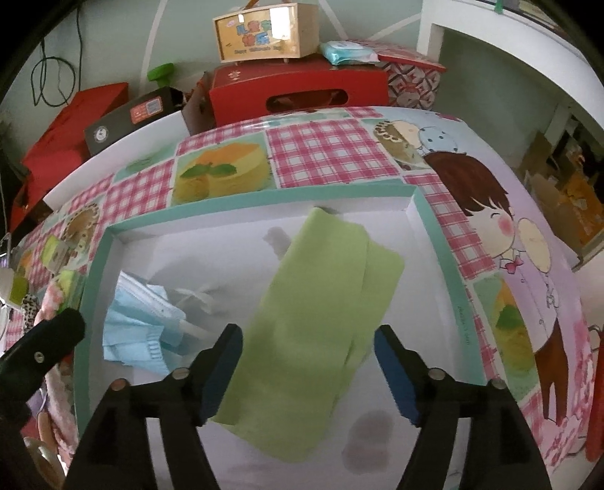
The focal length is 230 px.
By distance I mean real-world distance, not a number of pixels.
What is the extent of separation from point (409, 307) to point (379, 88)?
0.418 metres

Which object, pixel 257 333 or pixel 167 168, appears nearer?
pixel 257 333

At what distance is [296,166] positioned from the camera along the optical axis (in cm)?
22.0

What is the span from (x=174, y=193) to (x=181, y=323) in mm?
160

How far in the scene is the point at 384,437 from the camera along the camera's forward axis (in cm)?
10.9

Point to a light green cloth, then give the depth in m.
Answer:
(321, 302), 0.150 m

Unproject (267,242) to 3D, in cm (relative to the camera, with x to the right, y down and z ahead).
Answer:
(-3.0, -1.7, 17.7)

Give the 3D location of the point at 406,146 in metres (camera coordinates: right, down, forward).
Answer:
(0.121, -0.145, 0.236)

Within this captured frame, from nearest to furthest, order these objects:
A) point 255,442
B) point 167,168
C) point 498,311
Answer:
1. point 255,442
2. point 498,311
3. point 167,168

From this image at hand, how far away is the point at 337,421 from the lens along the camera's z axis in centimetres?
11.7

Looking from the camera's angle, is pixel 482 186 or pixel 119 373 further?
pixel 482 186

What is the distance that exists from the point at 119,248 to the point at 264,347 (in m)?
0.180

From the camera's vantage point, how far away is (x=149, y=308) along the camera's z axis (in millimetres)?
132

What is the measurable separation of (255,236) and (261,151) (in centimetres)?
11.9

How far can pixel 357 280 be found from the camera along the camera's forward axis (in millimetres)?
158

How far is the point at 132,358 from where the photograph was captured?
0.114 meters

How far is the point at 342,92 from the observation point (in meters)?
0.332

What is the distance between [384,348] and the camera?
0.092 metres
